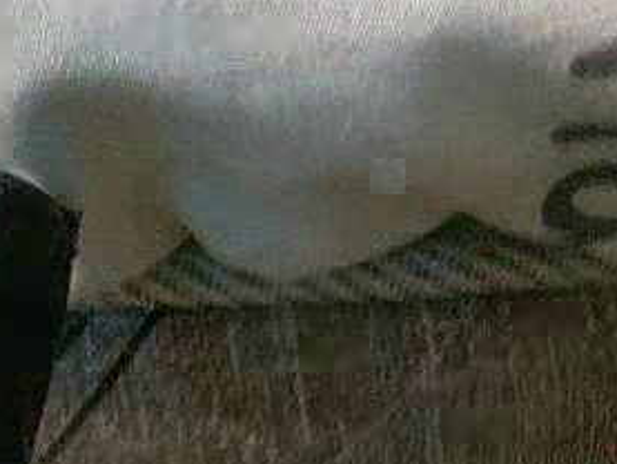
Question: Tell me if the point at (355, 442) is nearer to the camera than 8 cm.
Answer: no

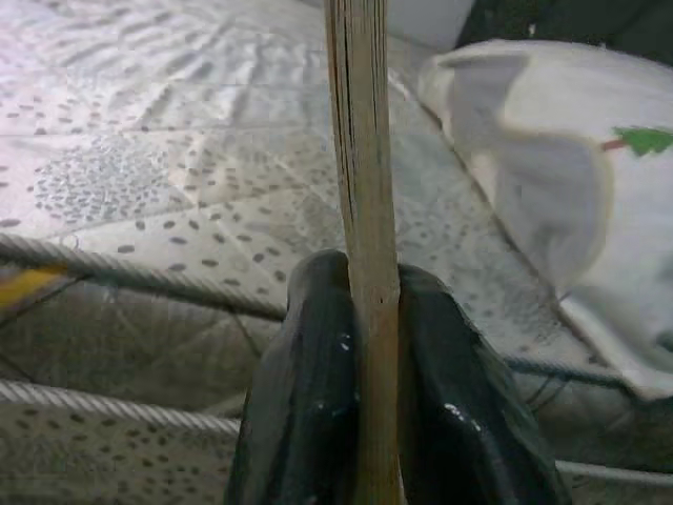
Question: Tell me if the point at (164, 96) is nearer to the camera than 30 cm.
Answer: no

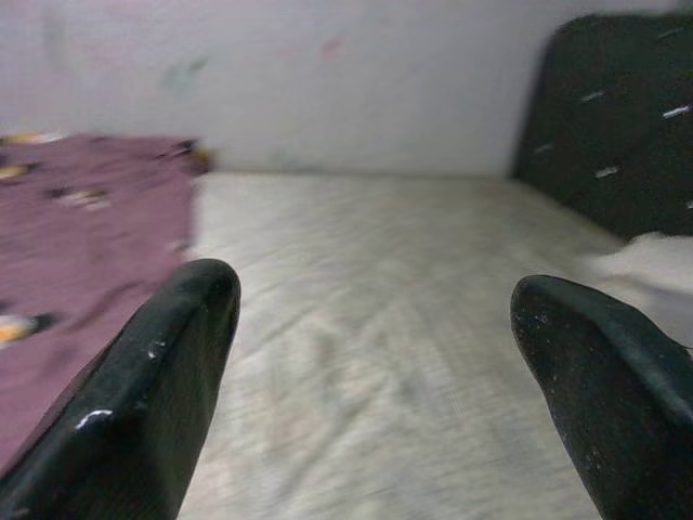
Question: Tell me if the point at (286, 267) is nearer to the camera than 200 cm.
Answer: yes

